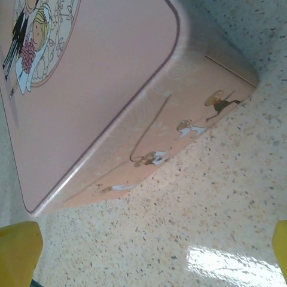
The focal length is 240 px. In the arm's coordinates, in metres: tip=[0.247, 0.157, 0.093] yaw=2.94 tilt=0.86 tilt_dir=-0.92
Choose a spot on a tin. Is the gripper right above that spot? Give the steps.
Tin: pixel (99, 77)
Going straight down, the gripper lands at: (239, 203)
Error right in the image ≈ -0.036 m
Error up in the image ≈ 0.071 m
Image right, in the arm's axes = (cos(yaw), sin(yaw)) = (cos(2.94), sin(2.94)) = (-0.980, 0.200)
Image up, in the arm's axes = (-sin(yaw), cos(yaw)) = (-0.200, -0.980)
Move = error right * image right + error up * image up = -0.036 * (-0.980, 0.200) + 0.071 * (-0.200, -0.980) = (0.021, -0.077) m
Target = tip + move = (0.247, 0.157) + (0.021, -0.077) = (0.268, 0.080) m
Length of the move = sqrt(0.021^2 + (-0.077)^2) = 0.080 m
Lined up (within 0.02 m)? 0.080 >= 0.02, so no
